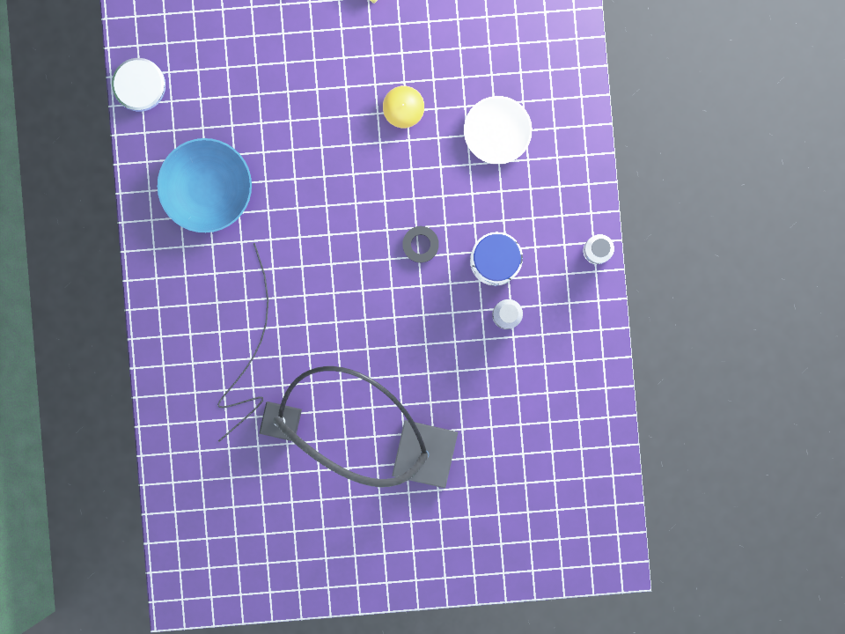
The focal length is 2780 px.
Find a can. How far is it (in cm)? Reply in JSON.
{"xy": [138, 84], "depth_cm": 450.8}
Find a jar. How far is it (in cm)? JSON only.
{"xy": [495, 259], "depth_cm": 439.4}
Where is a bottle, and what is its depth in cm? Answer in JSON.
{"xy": [507, 313], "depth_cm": 440.6}
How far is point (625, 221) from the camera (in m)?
5.283
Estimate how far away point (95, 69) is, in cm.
528.8
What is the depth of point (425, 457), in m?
4.476
